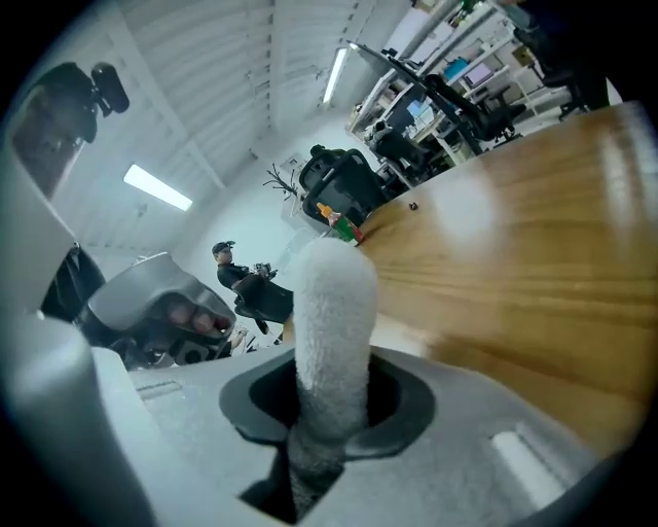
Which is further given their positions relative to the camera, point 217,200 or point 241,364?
point 217,200

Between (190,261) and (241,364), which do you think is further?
(190,261)

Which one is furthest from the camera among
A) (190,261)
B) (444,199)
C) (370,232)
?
(190,261)

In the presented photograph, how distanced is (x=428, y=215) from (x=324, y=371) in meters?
0.32

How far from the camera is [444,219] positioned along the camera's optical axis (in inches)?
8.59

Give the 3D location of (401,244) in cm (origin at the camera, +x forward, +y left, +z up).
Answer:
(28.5, -13.6, 3.9)

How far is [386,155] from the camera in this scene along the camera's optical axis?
5.921ft

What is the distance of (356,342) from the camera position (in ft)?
0.21

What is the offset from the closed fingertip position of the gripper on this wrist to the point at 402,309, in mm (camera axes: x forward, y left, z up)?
(74, -96, -3)

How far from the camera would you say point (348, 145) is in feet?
8.94

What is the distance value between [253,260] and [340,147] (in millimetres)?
2728

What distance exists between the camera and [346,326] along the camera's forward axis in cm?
6.3

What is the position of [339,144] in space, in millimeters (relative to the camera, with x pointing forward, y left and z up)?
(2681, -175, 2410)

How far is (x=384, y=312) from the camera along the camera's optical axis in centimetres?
20.5

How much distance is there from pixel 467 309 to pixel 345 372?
0.13 metres

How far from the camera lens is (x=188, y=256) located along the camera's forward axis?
2228 mm

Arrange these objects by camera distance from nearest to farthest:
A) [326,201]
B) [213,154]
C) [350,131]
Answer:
[326,201] < [213,154] < [350,131]

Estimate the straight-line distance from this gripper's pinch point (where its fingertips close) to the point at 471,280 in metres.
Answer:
0.15

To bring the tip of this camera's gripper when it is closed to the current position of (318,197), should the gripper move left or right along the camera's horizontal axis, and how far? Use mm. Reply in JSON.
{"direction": "left", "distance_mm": 69}

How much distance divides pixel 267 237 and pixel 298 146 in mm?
1807

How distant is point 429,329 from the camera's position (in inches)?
5.20

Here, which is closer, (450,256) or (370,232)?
(450,256)

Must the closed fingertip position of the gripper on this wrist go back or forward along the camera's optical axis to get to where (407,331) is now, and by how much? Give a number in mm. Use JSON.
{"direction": "forward", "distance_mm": 45}

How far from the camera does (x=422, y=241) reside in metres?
0.24

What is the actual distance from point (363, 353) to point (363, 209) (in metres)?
0.99

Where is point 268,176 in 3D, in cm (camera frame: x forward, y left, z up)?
(246.3, 111.0, 157.3)

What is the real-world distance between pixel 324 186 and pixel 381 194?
38.3 cm
